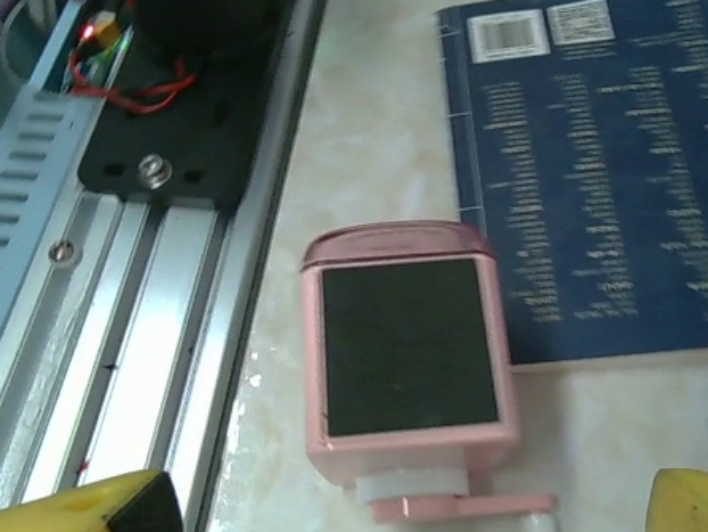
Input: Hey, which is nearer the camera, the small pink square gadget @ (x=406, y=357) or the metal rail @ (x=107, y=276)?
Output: the small pink square gadget
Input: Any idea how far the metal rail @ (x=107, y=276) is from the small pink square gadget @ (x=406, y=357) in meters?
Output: 0.154 metres
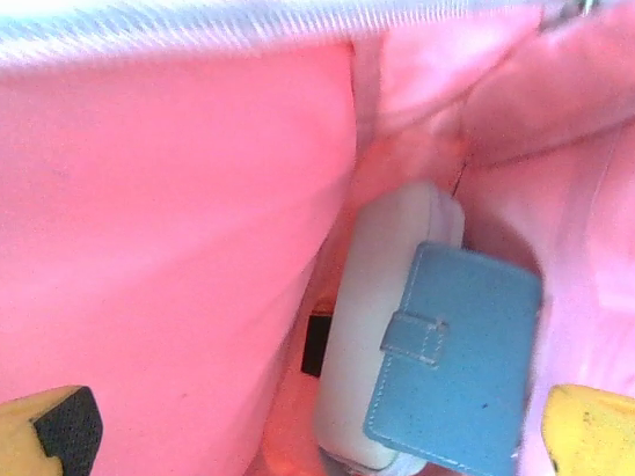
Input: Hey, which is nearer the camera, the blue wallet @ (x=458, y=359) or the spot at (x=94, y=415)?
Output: the spot at (x=94, y=415)
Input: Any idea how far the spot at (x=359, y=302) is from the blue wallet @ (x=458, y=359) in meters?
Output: 0.063 metres
